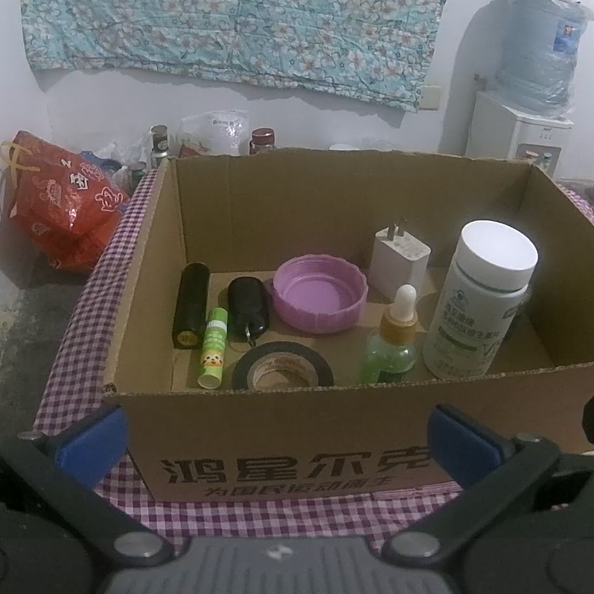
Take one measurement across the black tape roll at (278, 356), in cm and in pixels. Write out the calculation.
True span ~ 8.0 cm
Edge pixels: (234, 366), (327, 363)
Apparent span = sqrt((327 - 234)**2 + (366 - 363)**2) = 93 px
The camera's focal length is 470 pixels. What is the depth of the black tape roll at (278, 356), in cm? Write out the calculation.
Distance from the camera = focal length * true span / apparent span = 470 * 8.0 / 93 = 40.4 cm
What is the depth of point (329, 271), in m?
0.48
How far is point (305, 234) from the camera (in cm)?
48.6
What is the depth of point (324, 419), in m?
0.24
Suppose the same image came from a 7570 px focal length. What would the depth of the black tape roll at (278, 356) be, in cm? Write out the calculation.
Distance from the camera = focal length * true span / apparent span = 7570 * 8.0 / 93 = 651.2 cm
